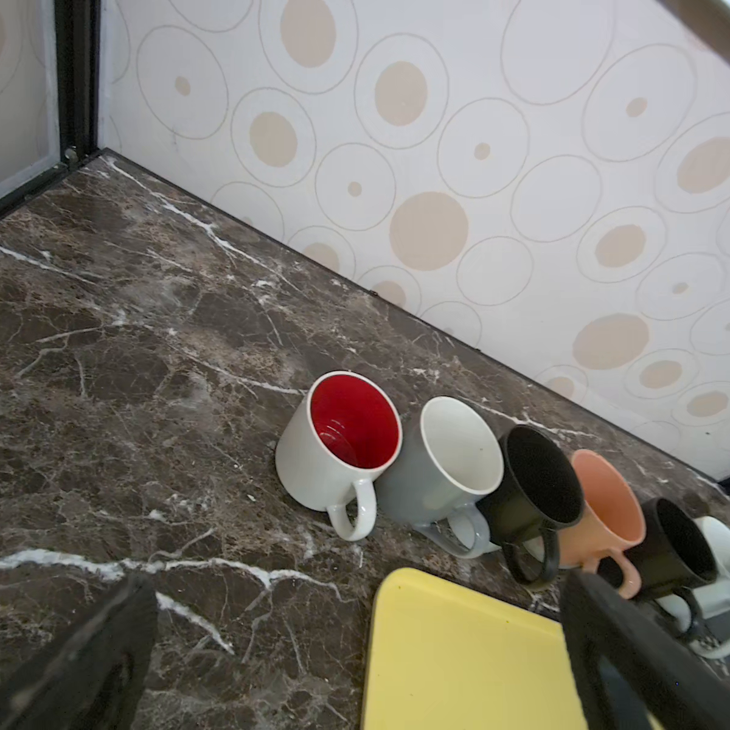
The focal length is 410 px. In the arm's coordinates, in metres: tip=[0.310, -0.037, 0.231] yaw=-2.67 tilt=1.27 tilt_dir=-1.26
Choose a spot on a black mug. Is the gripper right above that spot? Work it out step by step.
Black mug: at (521, 508)
Going straight down, the gripper lands at: (181, 715)
Offset right in the image ≈ 0.219 m
Offset up in the image ≈ 0.124 m
Image right, in the arm's axes = (cos(yaw), sin(yaw)) = (cos(-2.67), sin(-2.67)) = (-0.891, -0.454)
Image up, in the arm's axes = (-sin(yaw), cos(yaw)) = (0.454, -0.891)
Move = offset right × image right + offset up × image up = 0.219 × (-0.891, -0.454) + 0.124 × (0.454, -0.891) = (-0.139, -0.210) m
Goal = tip + move = (0.310, -0.037) + (-0.139, -0.210) = (0.171, -0.247) m
Length of the move = √((-0.139)² + (-0.210)²) = 0.252 m
Lined up (within 0.02 m)? 0.252 ≥ 0.02, so no
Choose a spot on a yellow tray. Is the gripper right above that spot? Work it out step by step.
Yellow tray: at (469, 660)
Going straight down, the gripper lands at: (181, 715)
Offset right in the image ≈ 0.215 m
Offset up in the image ≈ 0.040 m
Image right, in the arm's axes = (cos(yaw), sin(yaw)) = (cos(-2.67), sin(-2.67)) = (-0.891, -0.454)
Image up, in the arm's axes = (-sin(yaw), cos(yaw)) = (0.454, -0.891)
Move = offset right × image right + offset up × image up = 0.215 × (-0.891, -0.454) + 0.040 × (0.454, -0.891) = (-0.173, -0.133) m
Goal = tip + move = (0.310, -0.037) + (-0.173, -0.133) = (0.137, -0.170) m
Length of the move = √((-0.173)² + (-0.133)²) = 0.218 m
Lined up (within 0.02 m)? 0.218 ≥ 0.02, so no
